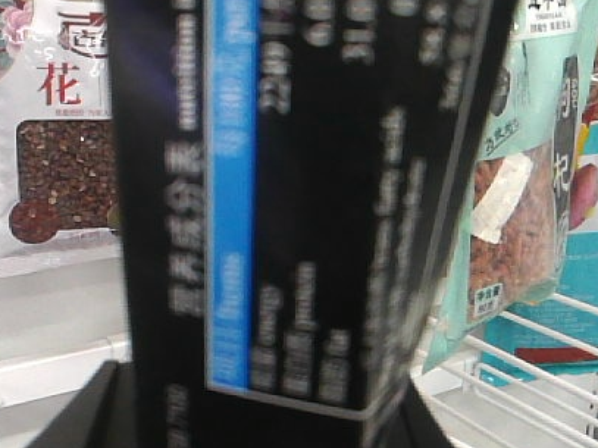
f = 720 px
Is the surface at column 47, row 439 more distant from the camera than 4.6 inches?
no
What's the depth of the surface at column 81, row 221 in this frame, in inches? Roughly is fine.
16 inches
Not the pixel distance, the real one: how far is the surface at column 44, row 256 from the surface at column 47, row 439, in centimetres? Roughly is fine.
35 centimetres
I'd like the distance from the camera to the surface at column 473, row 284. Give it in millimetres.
311 millimetres
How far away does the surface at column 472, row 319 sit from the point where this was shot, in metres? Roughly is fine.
0.32 metres
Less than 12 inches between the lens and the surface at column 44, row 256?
no
